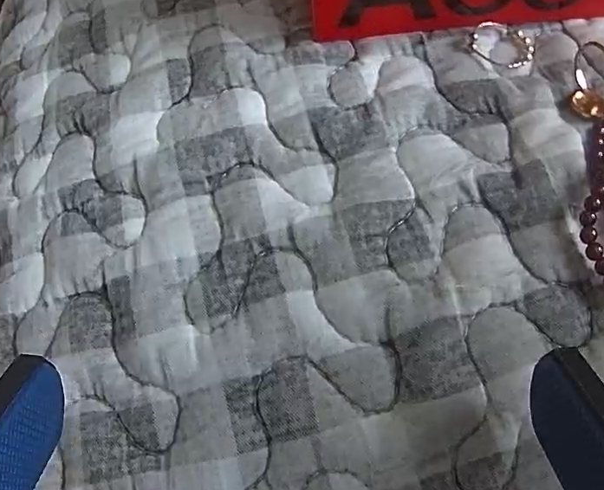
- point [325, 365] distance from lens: 0.134 metres
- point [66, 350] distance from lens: 0.142 metres
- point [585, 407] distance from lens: 0.094 metres
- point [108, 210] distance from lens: 0.155 metres
